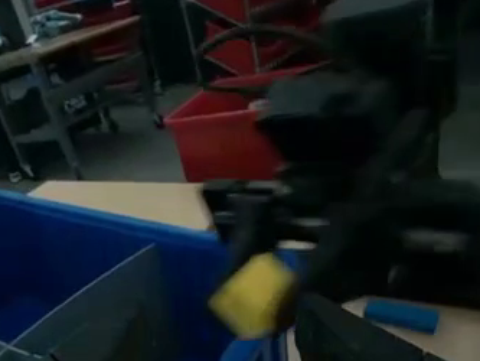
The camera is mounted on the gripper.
2 in of clearance, enough for the yellow block @ x=245, y=298? Return a boolean.
Answer:
True
Which is closer: the blue block @ x=389, y=312, the yellow block @ x=245, y=298?
Answer:
The closer one is the yellow block.
How long is the yellow block @ x=245, y=298 please?
Answer:
1.8 in or so.
